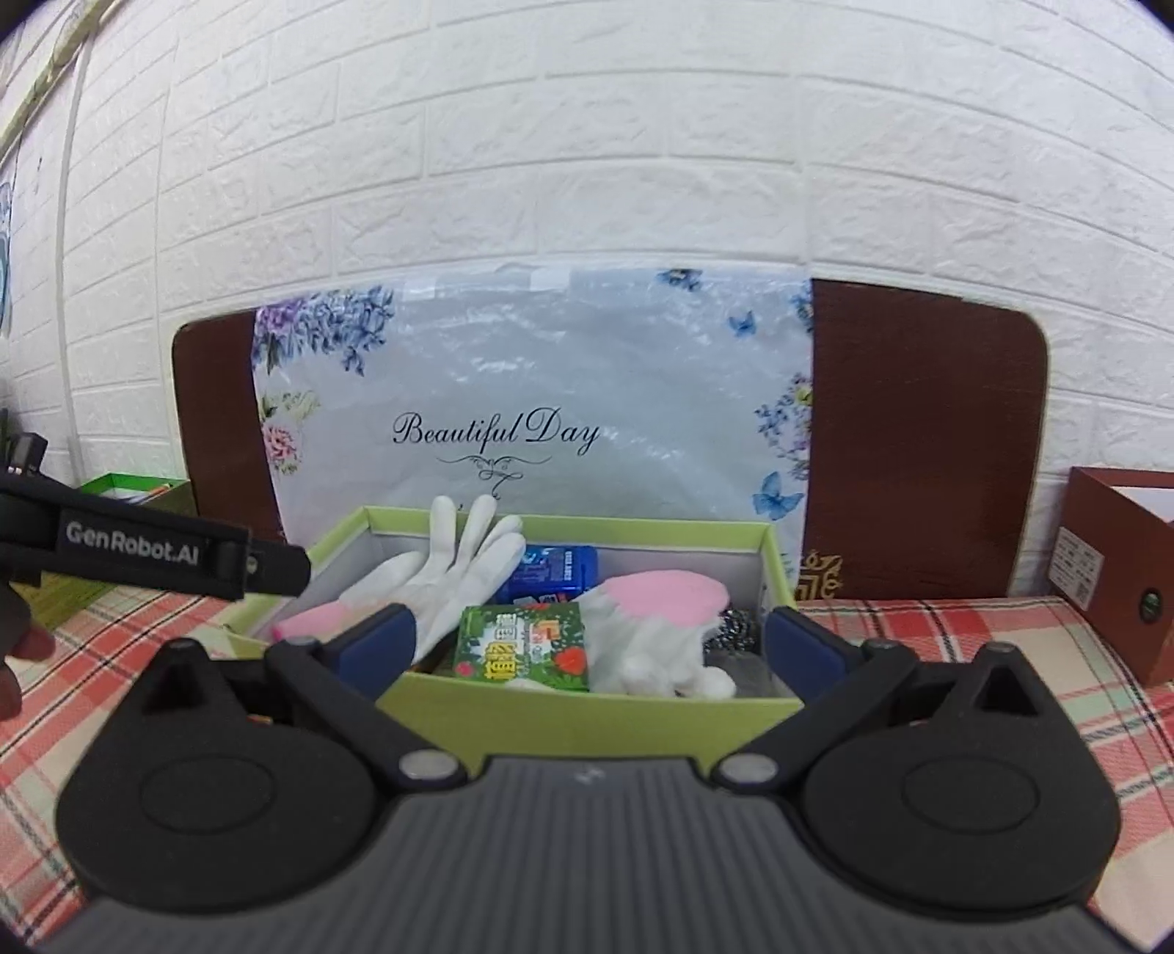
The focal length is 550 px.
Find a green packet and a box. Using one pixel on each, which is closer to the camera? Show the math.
Green packet: pixel (525, 646), depth ≈ 24.9 cm
Box: pixel (588, 712), depth ≈ 19.4 cm
Depths: 19.4 < 24.9
Closer to the camera: box
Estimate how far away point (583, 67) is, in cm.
33.8
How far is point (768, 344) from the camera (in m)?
0.357
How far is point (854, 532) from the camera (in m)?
0.382
